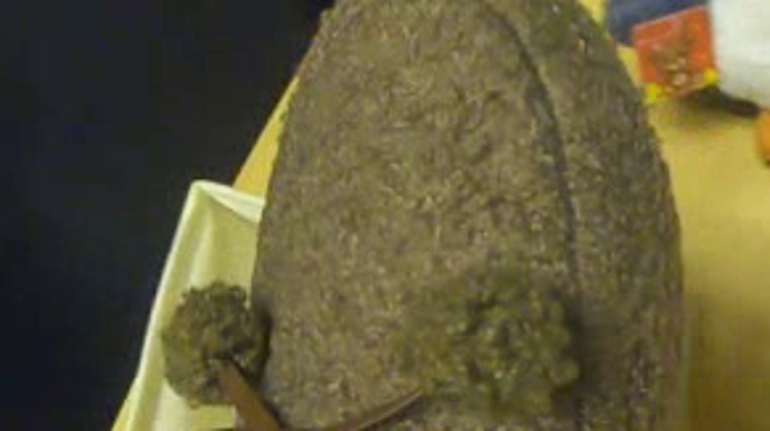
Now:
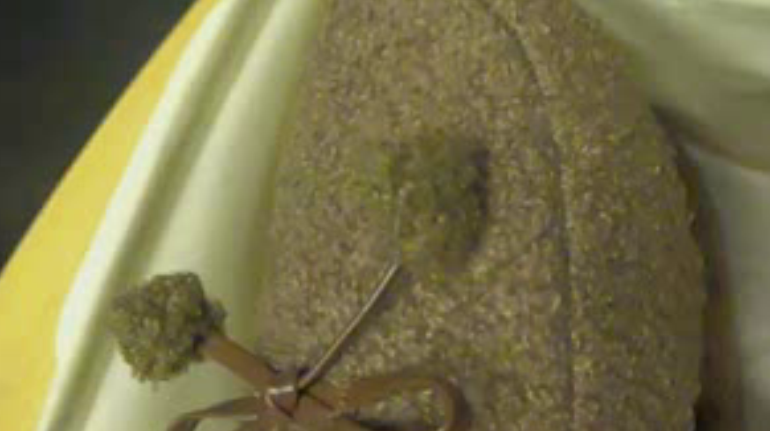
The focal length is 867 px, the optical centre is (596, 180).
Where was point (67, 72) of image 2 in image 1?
[95, 376]
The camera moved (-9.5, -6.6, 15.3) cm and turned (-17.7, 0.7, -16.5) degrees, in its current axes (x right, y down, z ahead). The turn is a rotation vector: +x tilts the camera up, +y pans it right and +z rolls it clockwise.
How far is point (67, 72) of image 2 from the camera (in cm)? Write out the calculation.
Match in image 1: (95, 376)
Lens distortion: too large to triangulate
Depth ≈ 73.3 cm
